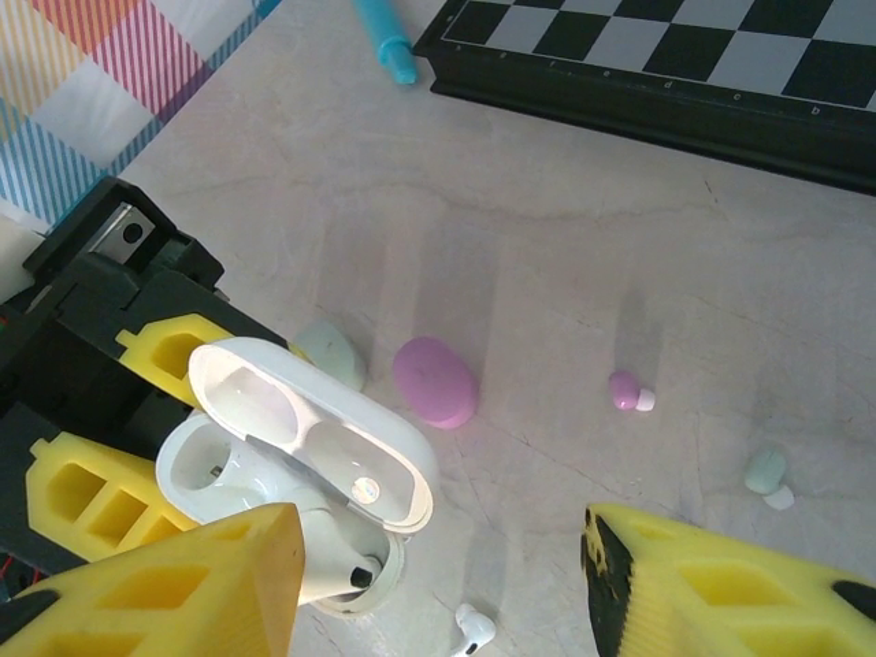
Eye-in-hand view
[request] Do we move right or left to line up with the white earbud?
[reply] right
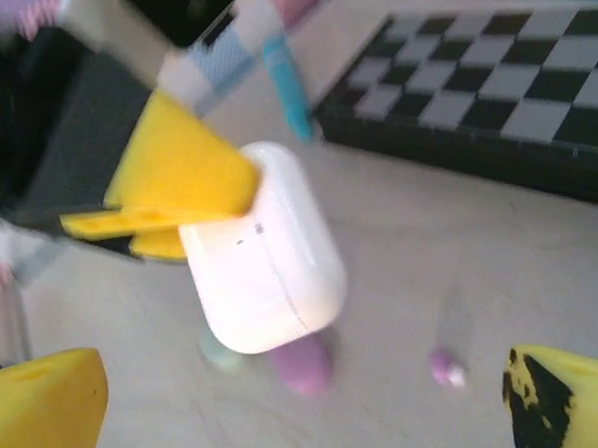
[request] Do we move right or left to line up with the chessboard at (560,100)?
[reply] right
